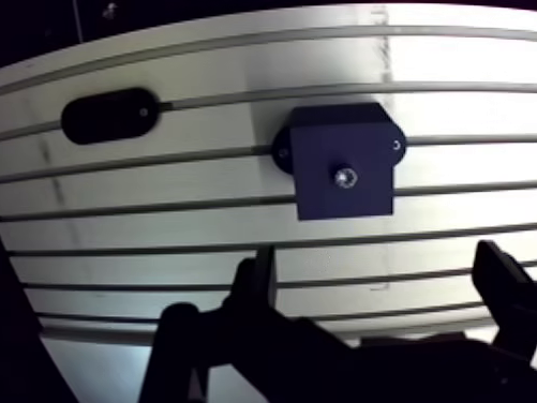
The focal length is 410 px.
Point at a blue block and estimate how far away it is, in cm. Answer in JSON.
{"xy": [329, 134], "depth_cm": 28.8}
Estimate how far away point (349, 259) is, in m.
0.42
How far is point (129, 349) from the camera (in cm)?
47.1
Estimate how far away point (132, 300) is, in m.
0.45
